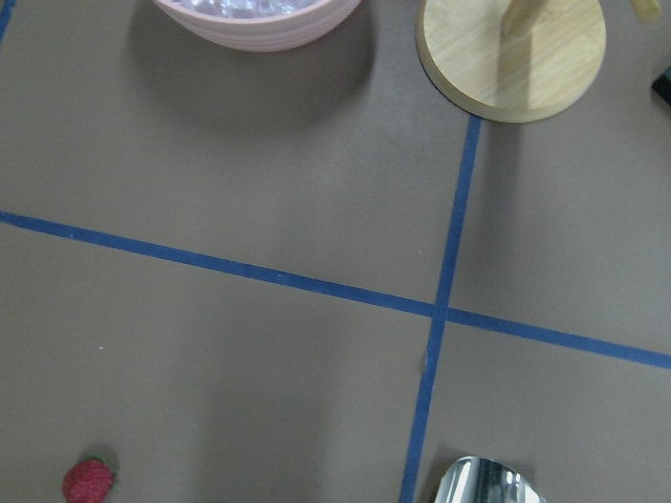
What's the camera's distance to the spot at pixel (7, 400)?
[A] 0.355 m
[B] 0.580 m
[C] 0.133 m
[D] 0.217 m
A
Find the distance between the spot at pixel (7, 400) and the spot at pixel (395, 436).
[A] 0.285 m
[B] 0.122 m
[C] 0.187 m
A
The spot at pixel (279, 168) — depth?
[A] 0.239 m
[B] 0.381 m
B
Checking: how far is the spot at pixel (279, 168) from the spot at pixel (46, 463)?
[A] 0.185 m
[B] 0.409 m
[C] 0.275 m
C
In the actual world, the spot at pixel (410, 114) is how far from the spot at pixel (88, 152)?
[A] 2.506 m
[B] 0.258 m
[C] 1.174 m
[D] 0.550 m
B
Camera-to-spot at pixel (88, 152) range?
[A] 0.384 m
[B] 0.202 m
A
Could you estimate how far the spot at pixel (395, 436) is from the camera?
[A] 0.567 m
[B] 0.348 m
B
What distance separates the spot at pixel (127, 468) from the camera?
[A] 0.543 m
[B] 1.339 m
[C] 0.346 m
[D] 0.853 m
C
